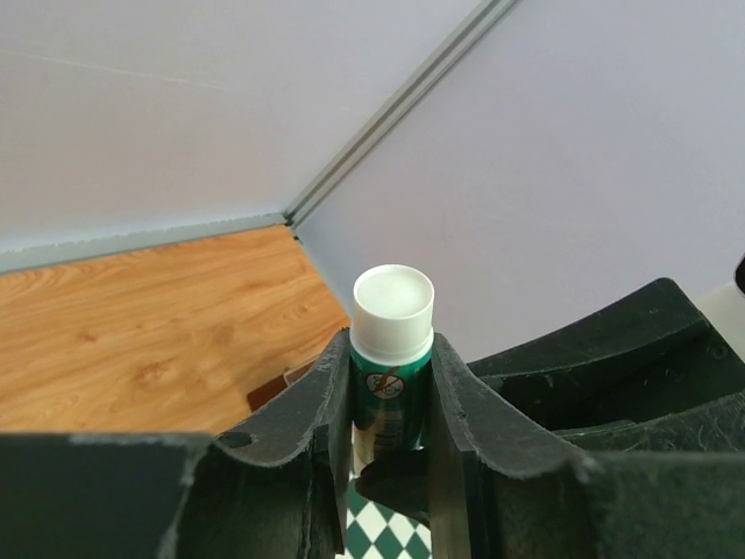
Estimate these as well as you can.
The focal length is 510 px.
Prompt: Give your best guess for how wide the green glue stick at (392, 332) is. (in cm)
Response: ~1.8 centimetres

